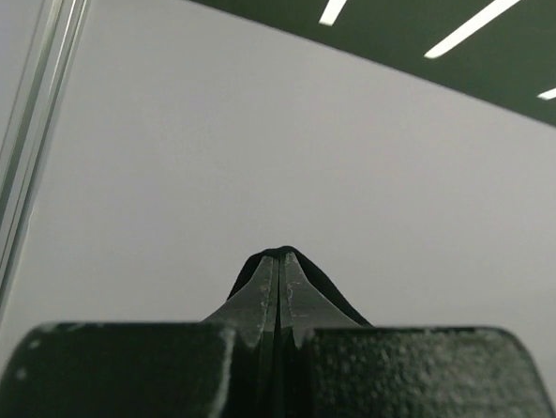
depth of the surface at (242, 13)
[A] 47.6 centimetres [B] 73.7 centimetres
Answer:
[A]
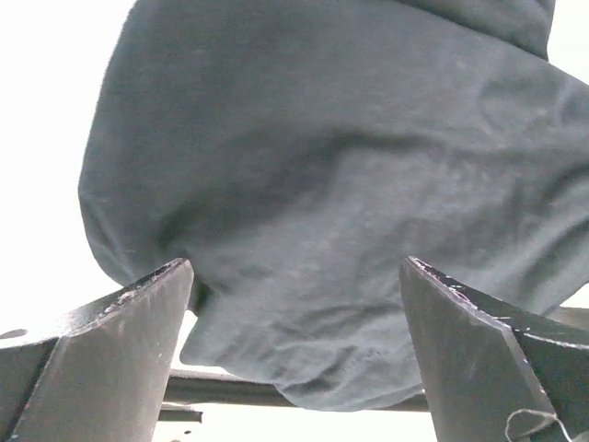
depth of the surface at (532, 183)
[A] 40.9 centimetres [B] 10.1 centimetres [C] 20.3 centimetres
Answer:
[C]
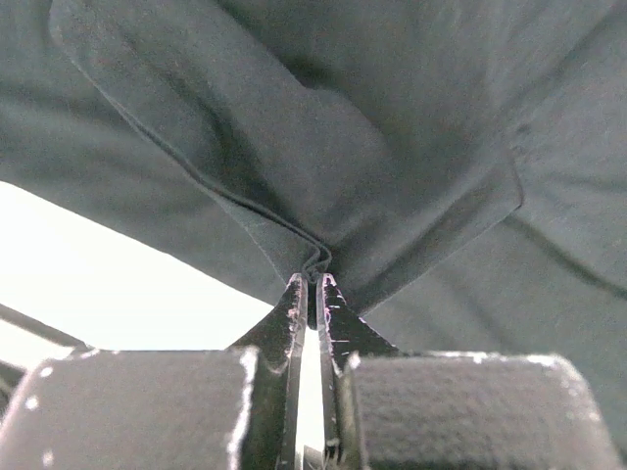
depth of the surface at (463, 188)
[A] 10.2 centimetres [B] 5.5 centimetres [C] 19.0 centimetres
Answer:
[C]
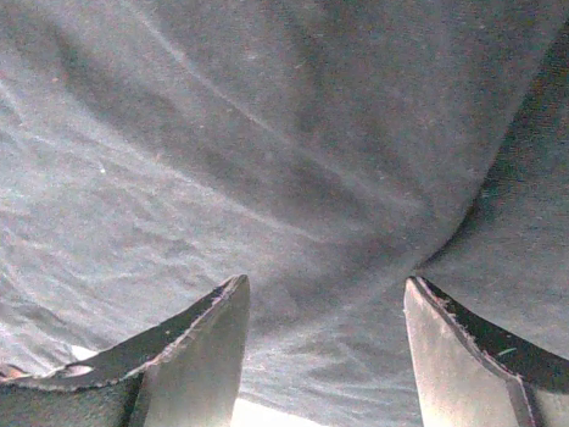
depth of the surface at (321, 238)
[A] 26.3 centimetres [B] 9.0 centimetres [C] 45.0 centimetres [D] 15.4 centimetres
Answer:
[D]
